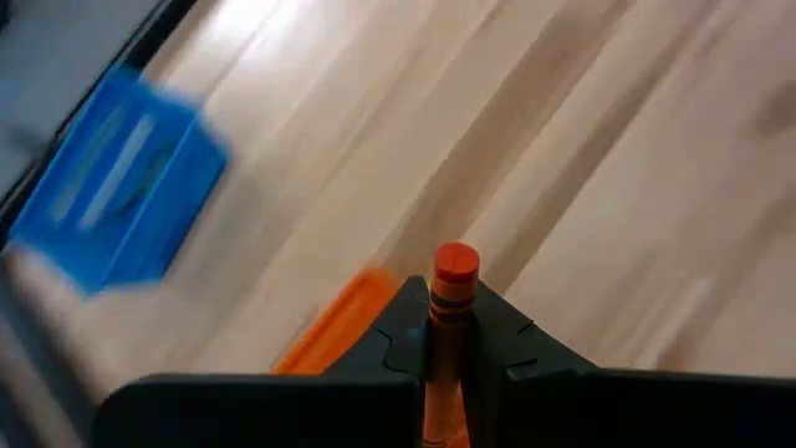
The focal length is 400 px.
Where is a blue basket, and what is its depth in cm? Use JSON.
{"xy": [112, 209], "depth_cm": 35.5}
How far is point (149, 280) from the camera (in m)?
0.320
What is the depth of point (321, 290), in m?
0.291
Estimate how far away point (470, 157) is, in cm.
28.6
